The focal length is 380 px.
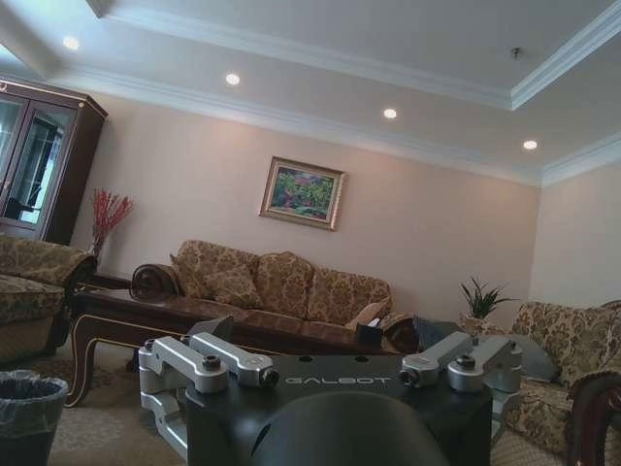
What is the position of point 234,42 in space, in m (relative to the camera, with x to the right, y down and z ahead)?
(-0.590, -1.584, 3.094)

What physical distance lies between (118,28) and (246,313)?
106.84 inches

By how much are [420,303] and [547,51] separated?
2.444 meters

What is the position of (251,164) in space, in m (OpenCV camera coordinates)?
(-0.578, -0.753, 4.034)

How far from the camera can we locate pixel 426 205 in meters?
4.100

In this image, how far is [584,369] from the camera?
2.074 meters

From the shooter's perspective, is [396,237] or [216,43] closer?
[216,43]

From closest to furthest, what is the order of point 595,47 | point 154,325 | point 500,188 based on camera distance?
point 154,325 → point 595,47 → point 500,188

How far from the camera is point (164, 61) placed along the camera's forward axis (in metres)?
3.580

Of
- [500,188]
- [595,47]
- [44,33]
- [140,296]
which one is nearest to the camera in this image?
[140,296]

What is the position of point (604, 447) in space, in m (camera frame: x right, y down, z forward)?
(1.062, 0.753, 1.346)

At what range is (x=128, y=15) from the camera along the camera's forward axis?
10.055 feet

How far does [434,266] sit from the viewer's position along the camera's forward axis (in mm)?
4020

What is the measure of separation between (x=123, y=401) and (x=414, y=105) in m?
3.198

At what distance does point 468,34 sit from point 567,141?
1715 mm

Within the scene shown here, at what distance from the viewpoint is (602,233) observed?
3300 mm

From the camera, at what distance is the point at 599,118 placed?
122.61 inches

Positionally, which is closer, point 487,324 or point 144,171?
point 487,324

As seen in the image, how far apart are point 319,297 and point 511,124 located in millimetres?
2378

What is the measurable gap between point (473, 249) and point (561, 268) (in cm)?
81.9

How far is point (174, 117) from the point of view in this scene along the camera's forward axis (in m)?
4.040

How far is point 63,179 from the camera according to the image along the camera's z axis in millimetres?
3492
